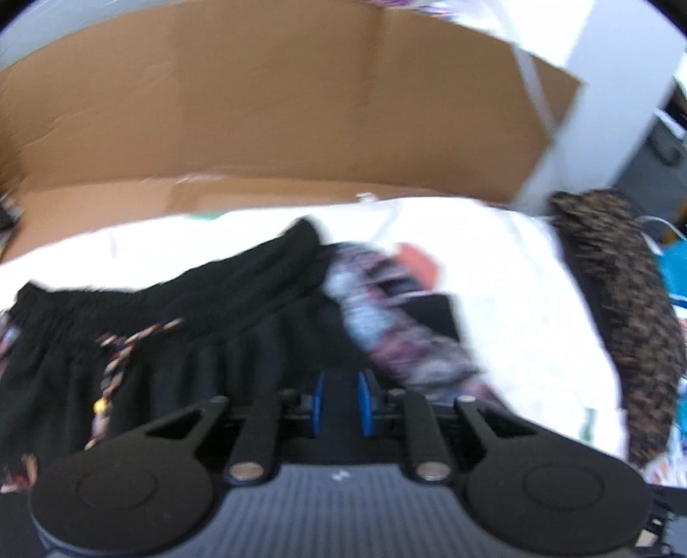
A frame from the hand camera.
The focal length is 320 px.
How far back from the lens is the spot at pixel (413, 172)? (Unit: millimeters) 349
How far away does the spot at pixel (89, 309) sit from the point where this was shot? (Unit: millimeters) 179
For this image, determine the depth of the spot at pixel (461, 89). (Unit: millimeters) 249
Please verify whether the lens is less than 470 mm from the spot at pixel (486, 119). Yes.
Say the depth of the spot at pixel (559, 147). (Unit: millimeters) 293
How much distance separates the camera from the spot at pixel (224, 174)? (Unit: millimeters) 337
